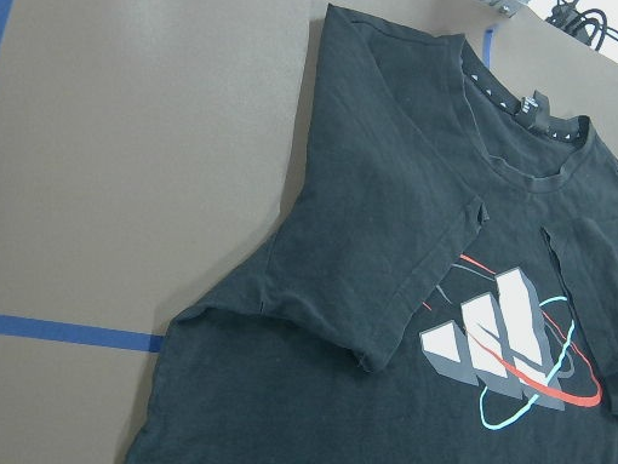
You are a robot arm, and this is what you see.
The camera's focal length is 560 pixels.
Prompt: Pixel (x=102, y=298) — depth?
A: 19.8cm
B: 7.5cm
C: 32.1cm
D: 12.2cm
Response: C

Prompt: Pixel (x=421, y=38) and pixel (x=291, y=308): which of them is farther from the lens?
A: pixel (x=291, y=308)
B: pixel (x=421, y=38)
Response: B

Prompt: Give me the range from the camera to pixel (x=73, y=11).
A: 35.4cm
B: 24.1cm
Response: A

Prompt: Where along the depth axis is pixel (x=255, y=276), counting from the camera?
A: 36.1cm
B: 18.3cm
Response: A

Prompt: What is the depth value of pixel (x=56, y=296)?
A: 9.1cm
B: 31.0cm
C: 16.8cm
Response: B

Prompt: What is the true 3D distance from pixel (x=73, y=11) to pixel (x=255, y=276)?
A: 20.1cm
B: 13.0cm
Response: A

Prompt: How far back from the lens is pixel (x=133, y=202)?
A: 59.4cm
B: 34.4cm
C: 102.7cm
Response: B

